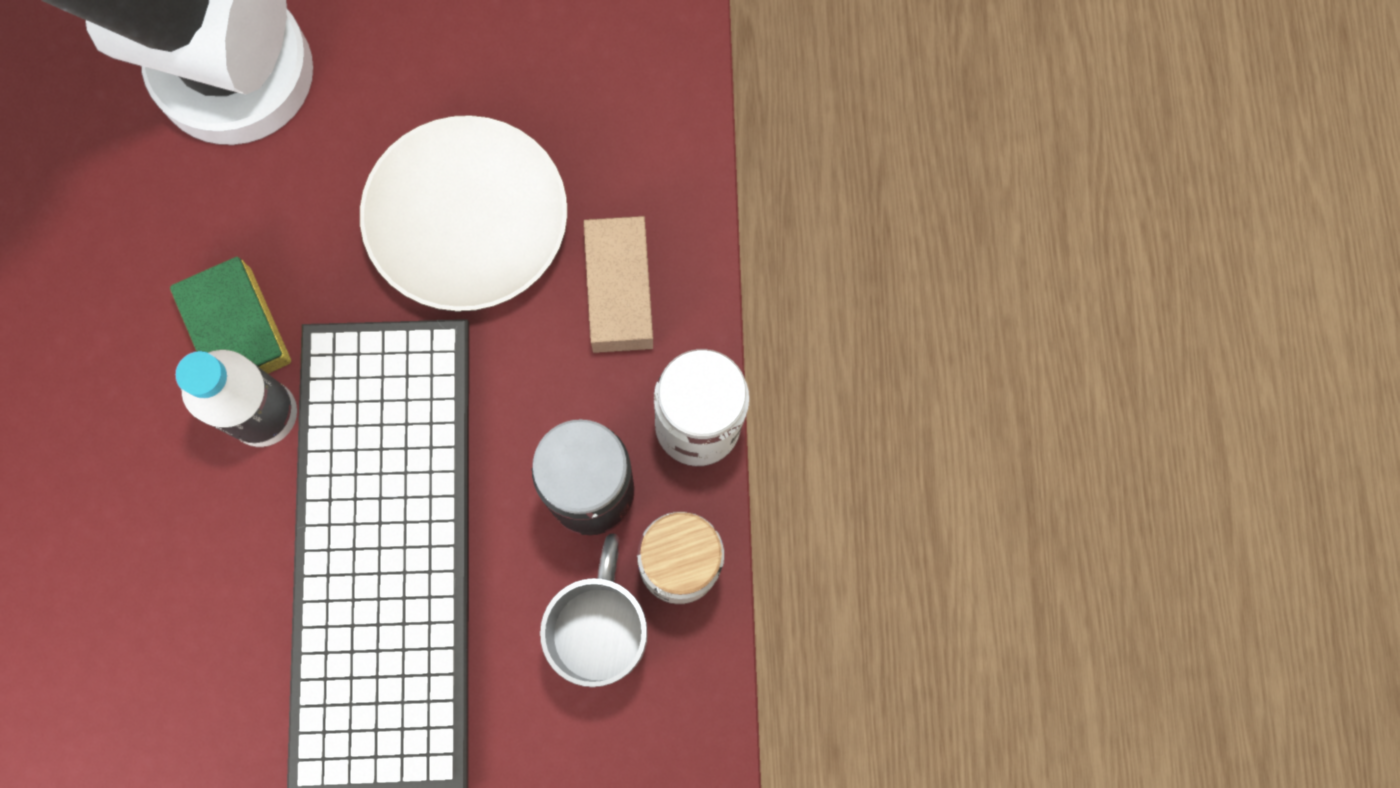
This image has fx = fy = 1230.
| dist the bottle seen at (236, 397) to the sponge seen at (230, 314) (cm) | 12.0 |
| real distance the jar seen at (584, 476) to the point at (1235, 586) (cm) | 136.0 |
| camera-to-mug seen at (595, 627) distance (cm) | 93.4 |
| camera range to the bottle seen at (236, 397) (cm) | 85.7 |
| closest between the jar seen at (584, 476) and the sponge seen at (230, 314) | jar |
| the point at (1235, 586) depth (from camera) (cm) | 183.5 |
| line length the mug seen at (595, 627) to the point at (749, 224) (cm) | 110.6 |
